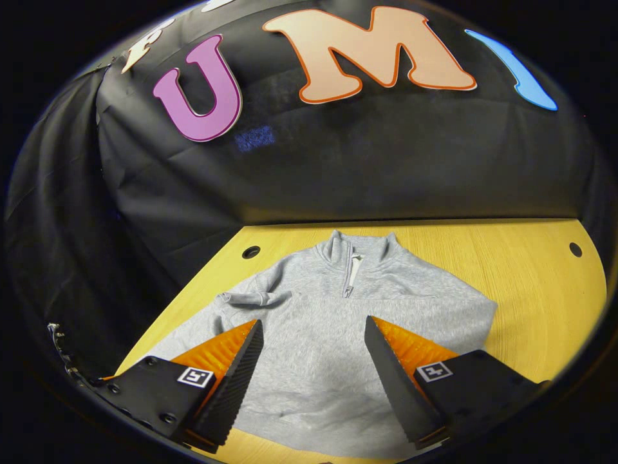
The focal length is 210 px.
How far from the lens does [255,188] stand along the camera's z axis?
1.789 ft

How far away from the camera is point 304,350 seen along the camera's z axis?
0.844 ft

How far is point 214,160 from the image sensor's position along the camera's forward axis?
1.648ft

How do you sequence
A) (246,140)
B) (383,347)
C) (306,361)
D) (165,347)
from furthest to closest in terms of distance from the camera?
(246,140)
(165,347)
(306,361)
(383,347)

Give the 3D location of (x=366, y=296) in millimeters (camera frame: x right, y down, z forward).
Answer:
(97, 124, 324)

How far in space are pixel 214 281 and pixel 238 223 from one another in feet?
0.86

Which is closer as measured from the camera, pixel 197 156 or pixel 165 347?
pixel 165 347

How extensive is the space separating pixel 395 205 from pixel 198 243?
26.99 inches

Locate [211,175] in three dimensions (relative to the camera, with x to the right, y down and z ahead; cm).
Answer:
(-28.8, -19.0, 54.3)

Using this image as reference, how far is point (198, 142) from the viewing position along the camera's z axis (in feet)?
1.53

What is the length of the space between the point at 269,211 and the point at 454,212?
0.50 meters

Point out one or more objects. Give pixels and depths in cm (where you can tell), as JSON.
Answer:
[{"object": "table", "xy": [536, 290]}, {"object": "short zip", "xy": [350, 280], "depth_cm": 38.4}, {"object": "heather-grey garment", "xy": [317, 335], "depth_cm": 28.0}]

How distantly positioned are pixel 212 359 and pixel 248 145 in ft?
1.65

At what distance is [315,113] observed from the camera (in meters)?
0.37

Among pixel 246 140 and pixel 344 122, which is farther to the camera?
pixel 246 140

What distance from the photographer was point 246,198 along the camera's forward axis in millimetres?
579

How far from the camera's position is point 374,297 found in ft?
1.03

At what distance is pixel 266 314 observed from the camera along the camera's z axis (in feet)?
1.13
